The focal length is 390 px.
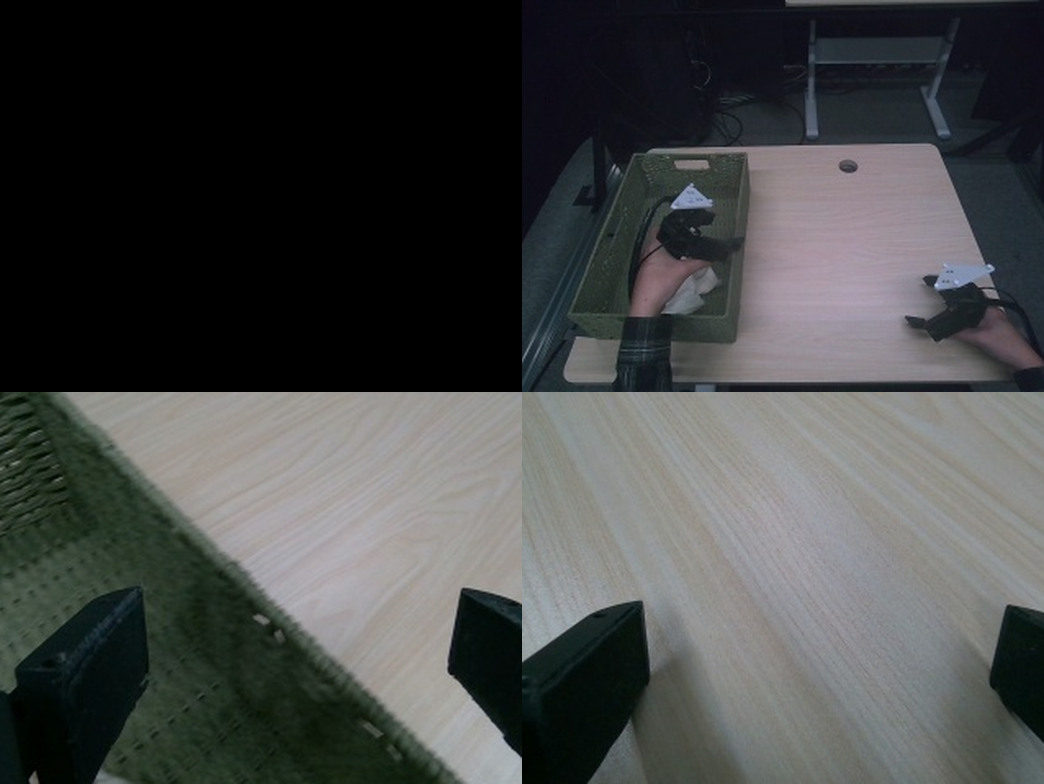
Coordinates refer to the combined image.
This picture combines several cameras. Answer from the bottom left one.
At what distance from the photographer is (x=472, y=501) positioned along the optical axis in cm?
32.7

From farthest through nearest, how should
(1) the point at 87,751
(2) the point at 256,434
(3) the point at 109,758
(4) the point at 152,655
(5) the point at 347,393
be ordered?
1. (5) the point at 347,393
2. (2) the point at 256,434
3. (4) the point at 152,655
4. (3) the point at 109,758
5. (1) the point at 87,751

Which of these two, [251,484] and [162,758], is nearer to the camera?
[162,758]

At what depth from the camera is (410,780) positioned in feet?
0.406

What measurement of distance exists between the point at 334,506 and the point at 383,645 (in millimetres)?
122

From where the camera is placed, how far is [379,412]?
0.386 metres

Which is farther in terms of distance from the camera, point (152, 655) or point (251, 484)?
point (251, 484)

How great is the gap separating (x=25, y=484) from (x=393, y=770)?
0.283 metres

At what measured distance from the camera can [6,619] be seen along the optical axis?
0.847 ft

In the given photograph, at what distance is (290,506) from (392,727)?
22.8 centimetres

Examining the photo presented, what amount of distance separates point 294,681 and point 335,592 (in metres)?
0.136

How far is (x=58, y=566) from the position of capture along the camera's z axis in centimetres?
27.9

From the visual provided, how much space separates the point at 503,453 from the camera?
36.1cm

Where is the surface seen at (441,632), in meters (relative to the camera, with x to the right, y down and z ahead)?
(0.122, 0.030, 0.265)

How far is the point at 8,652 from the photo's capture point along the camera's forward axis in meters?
0.247

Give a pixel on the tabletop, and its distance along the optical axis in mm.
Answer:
(386,484), 335 mm

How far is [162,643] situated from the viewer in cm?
25.2

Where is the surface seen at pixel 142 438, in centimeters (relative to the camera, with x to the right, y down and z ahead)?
(-10.8, -13.6, 35.5)
